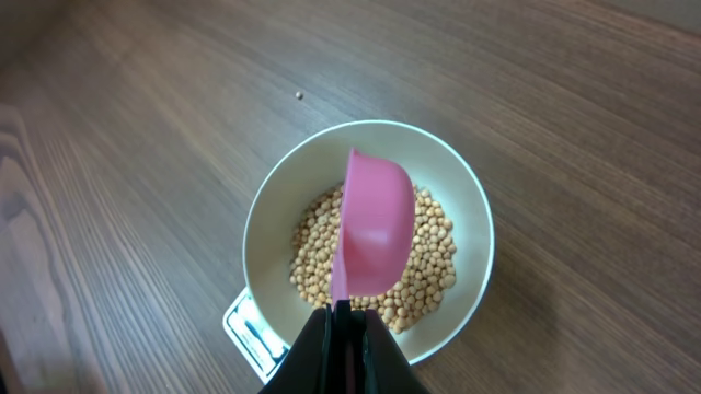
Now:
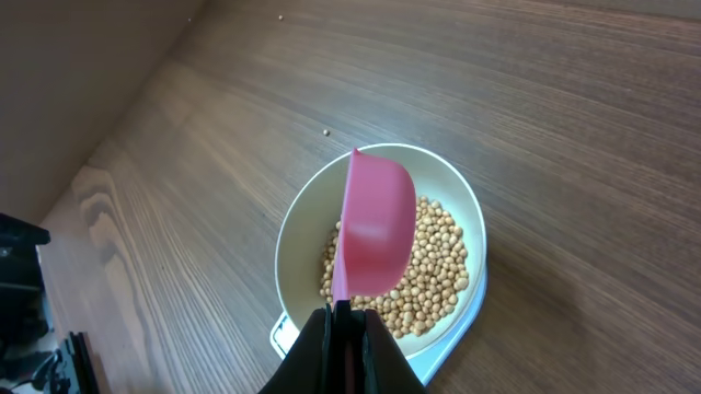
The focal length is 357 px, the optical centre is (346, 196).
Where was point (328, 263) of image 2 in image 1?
[301, 246]
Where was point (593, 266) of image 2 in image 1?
[571, 269]
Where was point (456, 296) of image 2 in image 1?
[441, 293]
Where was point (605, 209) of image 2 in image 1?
[588, 213]
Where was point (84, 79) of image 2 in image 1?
out of view
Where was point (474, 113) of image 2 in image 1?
[466, 96]
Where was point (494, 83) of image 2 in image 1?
[489, 67]
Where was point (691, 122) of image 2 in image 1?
[676, 135]
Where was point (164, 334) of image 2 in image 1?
[90, 308]
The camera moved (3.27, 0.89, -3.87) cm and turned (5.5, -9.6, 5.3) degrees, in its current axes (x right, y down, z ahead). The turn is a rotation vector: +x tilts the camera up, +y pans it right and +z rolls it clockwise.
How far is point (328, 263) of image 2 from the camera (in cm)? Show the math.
In image 1: (301, 246)
Lens distortion: small
With the camera's turn undone = (301, 246) rotated by (-5.5, 9.6, -5.3) degrees = (367, 282)
Shift in x = 367 - 328 = 39 px
Pixels from centre = 367 - 346 = 21 px
Depth = (focal length * move right - pixels from centre * move ahead) / shift = (357 * 3.27 - 21 * (-3.87)) / 39 = (1167.39 - (-81.27)) / 39 = 1248.66 / 39 = 32.0 cm
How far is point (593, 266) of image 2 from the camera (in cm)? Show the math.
In image 1: (571, 269)
Lens distortion: small
With the camera's turn undone = (571, 269) rotated by (-5.5, 9.6, -5.3) degrees = (681, 291)
Shift in x = 681 - 593 = 88 px
Pixels from centre = 681 - 346 = 335 px
Depth = (focal length * move right - pixels from centre * move ahead) / shift = (357 * 3.27 - 335 * (-3.87)) / 88 = (1167.39 - (-1296.45)) / 88 = 2463.84 / 88 = 28.0 cm
